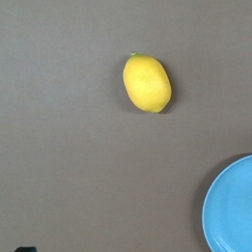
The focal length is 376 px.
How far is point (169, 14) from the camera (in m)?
0.57
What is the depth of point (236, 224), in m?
0.59
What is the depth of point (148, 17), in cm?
57.1
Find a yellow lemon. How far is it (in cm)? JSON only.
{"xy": [148, 83], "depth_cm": 51.7}
